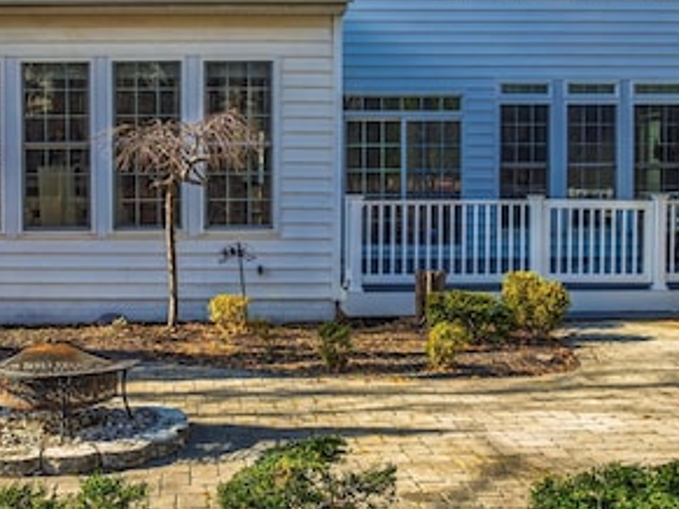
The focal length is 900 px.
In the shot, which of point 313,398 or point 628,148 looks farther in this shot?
point 628,148

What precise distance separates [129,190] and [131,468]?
5943mm

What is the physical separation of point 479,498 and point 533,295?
16.4 ft

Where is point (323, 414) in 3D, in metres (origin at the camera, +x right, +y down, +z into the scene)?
(-0.14, 1.19, 6.89)

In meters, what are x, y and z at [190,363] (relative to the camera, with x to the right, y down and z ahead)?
(-1.46, 1.05, 8.74)

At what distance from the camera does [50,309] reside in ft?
35.5

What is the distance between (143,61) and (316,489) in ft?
26.6

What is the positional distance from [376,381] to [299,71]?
443 cm

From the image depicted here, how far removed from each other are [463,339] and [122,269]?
438cm

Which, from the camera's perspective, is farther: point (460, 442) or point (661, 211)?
point (661, 211)

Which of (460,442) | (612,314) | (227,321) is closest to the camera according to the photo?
(460,442)

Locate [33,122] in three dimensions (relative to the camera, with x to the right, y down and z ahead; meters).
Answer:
(-3.75, -1.61, 10.71)

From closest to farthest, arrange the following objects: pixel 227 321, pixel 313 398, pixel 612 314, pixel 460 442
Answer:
pixel 460 442, pixel 313 398, pixel 227 321, pixel 612 314

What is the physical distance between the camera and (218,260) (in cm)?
1096

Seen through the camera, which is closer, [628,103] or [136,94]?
[136,94]

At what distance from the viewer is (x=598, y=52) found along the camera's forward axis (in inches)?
522

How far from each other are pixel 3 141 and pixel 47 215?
106 centimetres

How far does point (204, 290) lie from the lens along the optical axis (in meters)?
11.0

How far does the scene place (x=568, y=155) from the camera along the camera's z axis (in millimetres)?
13401

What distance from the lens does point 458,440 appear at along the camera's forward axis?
245 inches

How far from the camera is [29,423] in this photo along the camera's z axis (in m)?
5.96

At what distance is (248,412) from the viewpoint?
6.92m

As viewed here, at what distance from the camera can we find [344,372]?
27.5 ft
